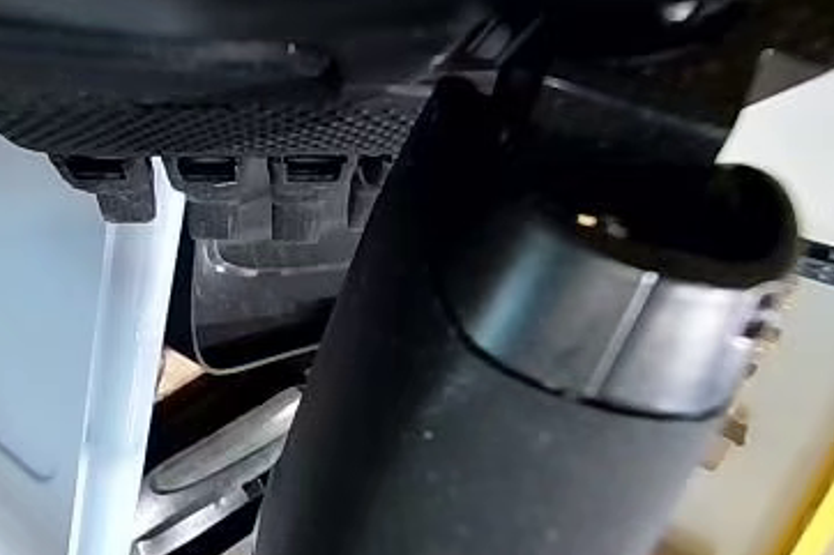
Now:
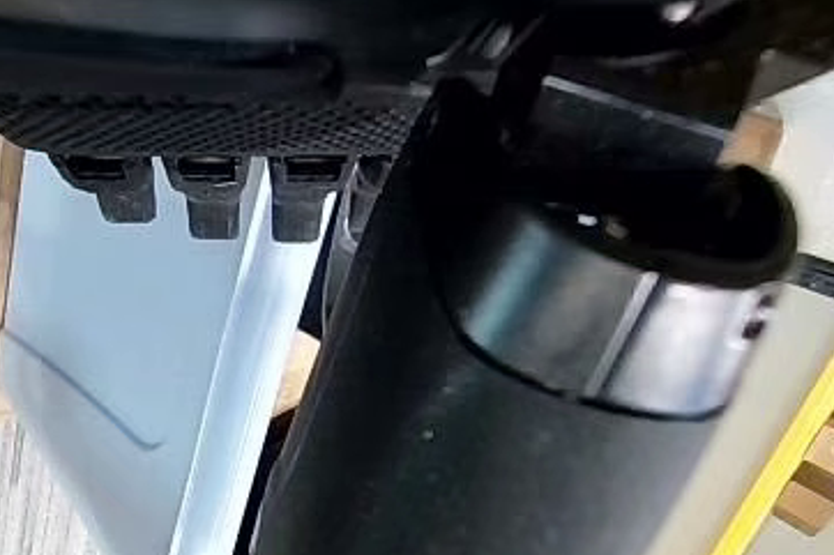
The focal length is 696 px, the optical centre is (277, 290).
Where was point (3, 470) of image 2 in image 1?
out of view
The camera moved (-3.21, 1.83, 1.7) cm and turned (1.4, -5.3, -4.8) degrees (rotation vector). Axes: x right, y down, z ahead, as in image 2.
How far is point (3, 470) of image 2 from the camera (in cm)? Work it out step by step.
In image 1: out of view, so can't triangulate
Depth ≈ 79.3 cm
